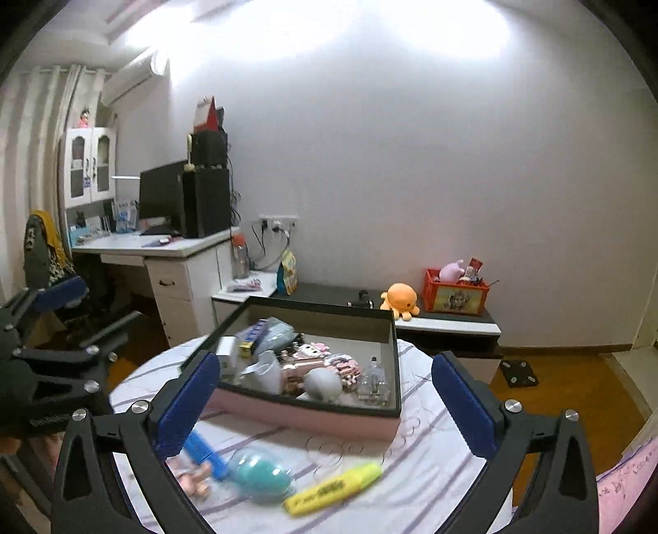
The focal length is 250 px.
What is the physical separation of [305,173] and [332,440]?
4.282 feet

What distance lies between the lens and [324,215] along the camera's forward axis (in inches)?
53.63

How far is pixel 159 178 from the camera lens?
4.326ft

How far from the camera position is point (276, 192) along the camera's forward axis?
1369 millimetres

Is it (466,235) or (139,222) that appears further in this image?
(139,222)

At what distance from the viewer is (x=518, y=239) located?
3.773ft

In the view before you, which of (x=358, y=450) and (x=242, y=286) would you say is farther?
(x=242, y=286)

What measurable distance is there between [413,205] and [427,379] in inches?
43.07

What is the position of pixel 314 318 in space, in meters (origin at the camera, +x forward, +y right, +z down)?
(0.470, -0.017, 0.068)

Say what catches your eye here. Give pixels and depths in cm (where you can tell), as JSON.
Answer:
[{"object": "box", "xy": [313, 415], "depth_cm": 25.3}, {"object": "yellow highlighter", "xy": [333, 489], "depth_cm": 18.4}, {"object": "glass bottle", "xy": [373, 380]}, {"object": "white dome", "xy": [323, 382], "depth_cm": 26.8}, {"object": "teal ball", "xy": [261, 479], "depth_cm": 18.3}]

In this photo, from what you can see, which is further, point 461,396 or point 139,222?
point 139,222

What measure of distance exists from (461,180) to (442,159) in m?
0.149

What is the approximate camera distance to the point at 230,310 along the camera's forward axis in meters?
1.242

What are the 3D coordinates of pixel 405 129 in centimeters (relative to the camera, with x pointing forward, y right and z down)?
(110.0, 42.3, -79.6)

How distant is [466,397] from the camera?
7.3 cm

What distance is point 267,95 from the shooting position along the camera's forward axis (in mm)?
1160

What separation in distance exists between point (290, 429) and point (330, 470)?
0.246ft

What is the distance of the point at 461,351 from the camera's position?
1.056 meters
